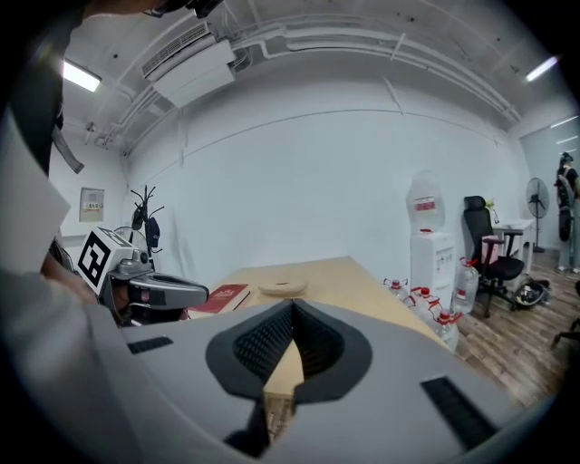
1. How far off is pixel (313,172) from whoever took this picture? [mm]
1126
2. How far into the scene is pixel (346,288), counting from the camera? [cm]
57.0
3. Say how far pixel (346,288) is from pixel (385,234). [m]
0.787
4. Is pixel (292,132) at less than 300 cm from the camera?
yes
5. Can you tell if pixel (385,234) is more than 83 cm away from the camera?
yes
